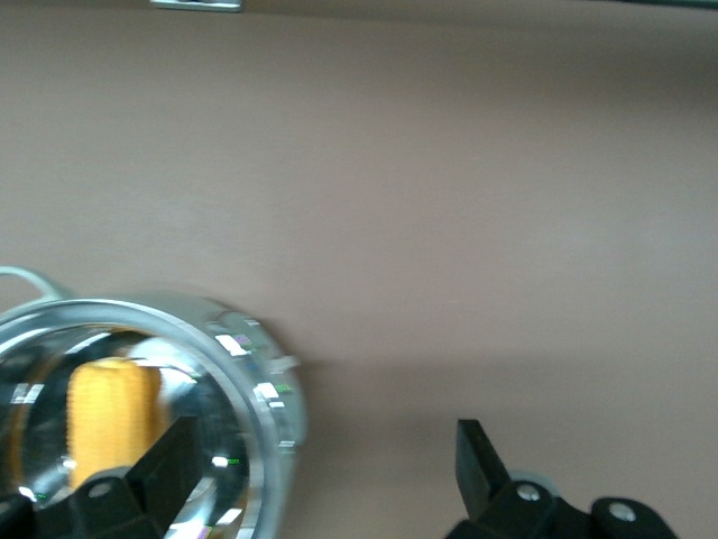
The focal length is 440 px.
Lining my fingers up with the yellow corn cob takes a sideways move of 15.4 cm left.
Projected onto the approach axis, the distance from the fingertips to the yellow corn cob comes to 12.3 cm.
